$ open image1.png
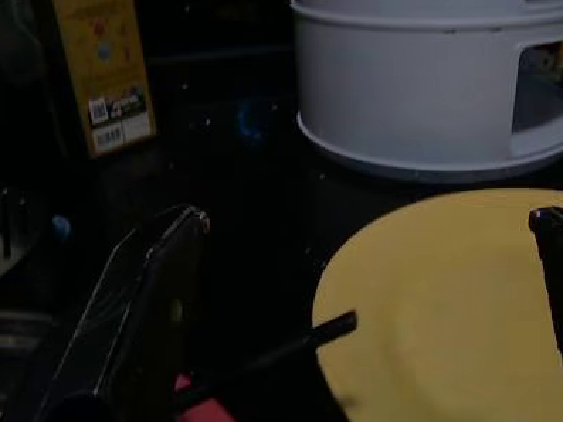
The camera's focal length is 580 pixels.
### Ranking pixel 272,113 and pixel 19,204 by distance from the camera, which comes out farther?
pixel 272,113

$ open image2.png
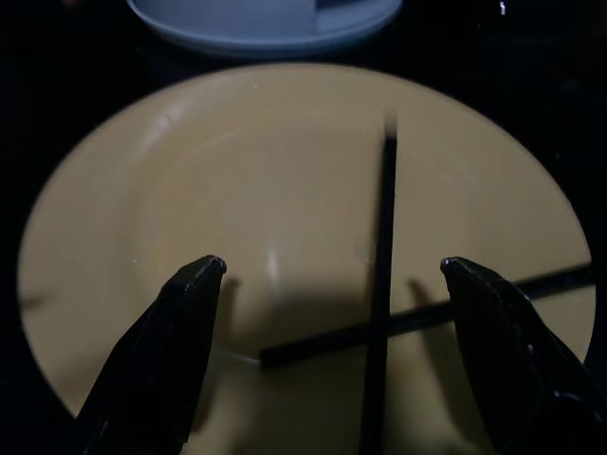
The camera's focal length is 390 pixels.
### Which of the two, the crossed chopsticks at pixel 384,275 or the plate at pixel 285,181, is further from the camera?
the plate

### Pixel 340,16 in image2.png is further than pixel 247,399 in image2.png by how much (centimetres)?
about 17.5 cm

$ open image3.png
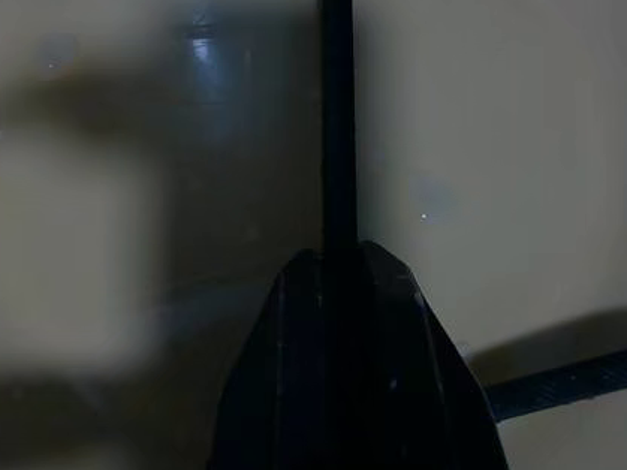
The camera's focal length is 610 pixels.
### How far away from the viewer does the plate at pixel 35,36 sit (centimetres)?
about 11.3 cm

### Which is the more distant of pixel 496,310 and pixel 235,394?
pixel 496,310

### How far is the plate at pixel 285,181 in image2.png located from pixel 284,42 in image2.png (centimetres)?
about 12.4 cm

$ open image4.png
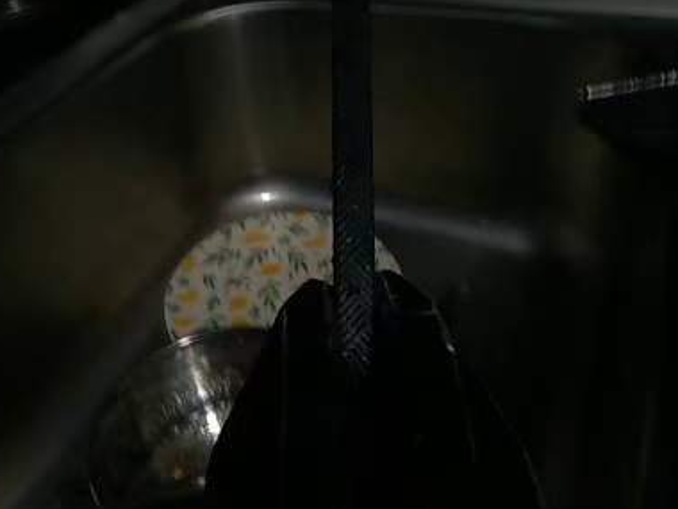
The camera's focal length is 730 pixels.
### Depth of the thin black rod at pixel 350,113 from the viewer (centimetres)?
about 9.6 cm

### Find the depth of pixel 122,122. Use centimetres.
about 48.5 cm

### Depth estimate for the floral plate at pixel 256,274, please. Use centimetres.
about 56.8 cm

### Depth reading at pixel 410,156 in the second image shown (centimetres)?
about 19.9 cm

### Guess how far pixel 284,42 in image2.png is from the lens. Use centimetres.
about 26.1 cm

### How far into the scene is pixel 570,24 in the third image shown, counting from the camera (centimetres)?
about 12.6 cm

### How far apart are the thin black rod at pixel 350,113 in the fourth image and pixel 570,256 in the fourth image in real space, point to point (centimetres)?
about 47.2 cm

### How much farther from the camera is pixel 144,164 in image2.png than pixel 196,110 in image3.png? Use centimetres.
7.0 cm

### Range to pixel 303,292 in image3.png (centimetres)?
about 8.6 cm

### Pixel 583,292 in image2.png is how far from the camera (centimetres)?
about 13.3 cm

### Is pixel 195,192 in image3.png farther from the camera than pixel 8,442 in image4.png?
no

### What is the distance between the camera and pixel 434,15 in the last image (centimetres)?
about 50.6 cm

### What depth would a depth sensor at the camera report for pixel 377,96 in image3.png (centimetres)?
about 11.7 cm

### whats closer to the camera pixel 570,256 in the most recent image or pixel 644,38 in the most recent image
pixel 644,38 in the most recent image

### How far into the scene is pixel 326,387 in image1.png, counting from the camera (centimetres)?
about 23.3 cm

